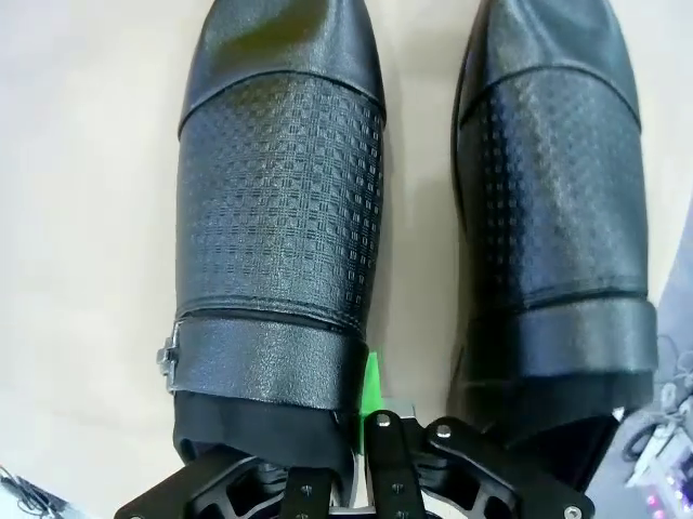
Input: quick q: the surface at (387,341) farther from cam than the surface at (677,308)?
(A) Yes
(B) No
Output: (B)
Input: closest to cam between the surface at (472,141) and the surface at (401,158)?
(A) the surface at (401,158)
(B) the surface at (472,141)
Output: (B)
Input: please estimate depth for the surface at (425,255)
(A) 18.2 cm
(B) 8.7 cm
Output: (A)
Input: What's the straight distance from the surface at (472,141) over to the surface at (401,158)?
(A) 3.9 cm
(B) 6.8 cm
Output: (A)
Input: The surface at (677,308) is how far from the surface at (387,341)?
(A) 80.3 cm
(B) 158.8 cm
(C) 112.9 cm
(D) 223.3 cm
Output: (B)
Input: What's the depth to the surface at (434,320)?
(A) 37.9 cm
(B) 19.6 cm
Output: (B)
